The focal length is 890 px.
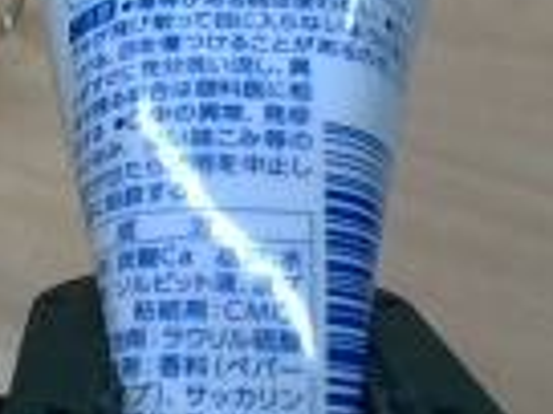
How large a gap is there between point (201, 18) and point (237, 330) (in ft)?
0.092

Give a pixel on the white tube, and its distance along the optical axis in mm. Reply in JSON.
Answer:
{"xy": [213, 152], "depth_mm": 80}

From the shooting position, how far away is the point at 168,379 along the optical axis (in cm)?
7.8

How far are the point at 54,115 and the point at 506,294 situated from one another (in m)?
0.131

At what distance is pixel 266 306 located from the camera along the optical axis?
0.261 feet

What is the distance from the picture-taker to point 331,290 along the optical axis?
8.2cm

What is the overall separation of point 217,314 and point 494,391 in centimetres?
13.4

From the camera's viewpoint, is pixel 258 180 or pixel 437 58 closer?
pixel 258 180

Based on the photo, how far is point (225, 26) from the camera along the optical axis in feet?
0.265

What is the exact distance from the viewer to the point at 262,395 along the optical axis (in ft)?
0.252

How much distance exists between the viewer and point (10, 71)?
263 millimetres

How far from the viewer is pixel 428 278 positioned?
8.51 inches

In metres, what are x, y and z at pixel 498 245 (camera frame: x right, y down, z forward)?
(0.051, 0.010, 0.221)

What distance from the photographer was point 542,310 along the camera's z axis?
210 millimetres

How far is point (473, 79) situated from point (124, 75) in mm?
186

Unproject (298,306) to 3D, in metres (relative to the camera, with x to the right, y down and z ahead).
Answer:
(0.002, 0.009, 0.081)
